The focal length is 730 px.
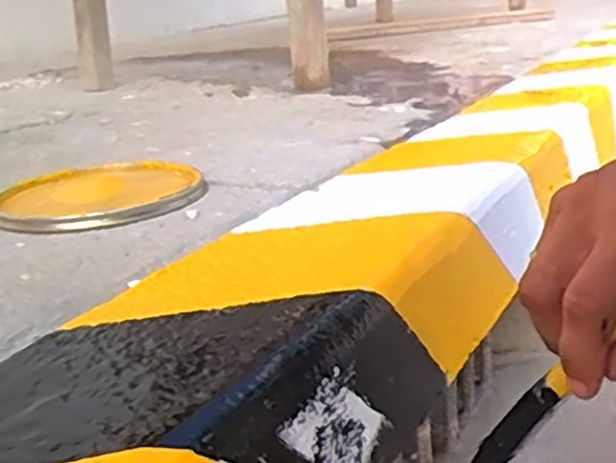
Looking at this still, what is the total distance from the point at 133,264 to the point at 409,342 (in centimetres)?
15.9

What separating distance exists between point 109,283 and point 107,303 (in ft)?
0.094

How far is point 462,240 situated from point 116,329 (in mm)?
231

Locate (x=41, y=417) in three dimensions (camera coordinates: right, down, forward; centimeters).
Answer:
(-9.7, 6.8, 26.6)

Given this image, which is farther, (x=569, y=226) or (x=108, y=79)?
(x=108, y=79)

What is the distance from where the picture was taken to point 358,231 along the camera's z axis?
0.442 meters

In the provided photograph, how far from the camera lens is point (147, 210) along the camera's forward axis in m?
0.491

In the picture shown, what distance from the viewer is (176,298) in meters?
0.359

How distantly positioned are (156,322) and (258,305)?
47mm

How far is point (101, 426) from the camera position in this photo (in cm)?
26.0

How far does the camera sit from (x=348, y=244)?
1.380 ft

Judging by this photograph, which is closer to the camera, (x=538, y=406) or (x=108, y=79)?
(x=538, y=406)

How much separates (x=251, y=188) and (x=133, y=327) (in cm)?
23.6

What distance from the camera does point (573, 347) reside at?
0.985ft

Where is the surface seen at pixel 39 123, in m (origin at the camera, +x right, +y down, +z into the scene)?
(-0.333, -0.134, 0.906)

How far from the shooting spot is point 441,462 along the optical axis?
0.568m

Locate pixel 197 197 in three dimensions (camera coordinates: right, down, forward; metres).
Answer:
(-0.079, -0.024, 0.521)

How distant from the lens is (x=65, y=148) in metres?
0.758

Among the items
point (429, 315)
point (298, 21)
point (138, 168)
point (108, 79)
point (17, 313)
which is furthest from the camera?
point (108, 79)

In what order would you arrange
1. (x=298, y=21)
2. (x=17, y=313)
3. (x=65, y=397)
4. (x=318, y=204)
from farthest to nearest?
1. (x=298, y=21)
2. (x=318, y=204)
3. (x=17, y=313)
4. (x=65, y=397)

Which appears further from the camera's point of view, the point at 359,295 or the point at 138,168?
the point at 138,168

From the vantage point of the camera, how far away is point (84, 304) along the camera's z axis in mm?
362

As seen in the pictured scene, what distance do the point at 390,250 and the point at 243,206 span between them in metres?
0.130
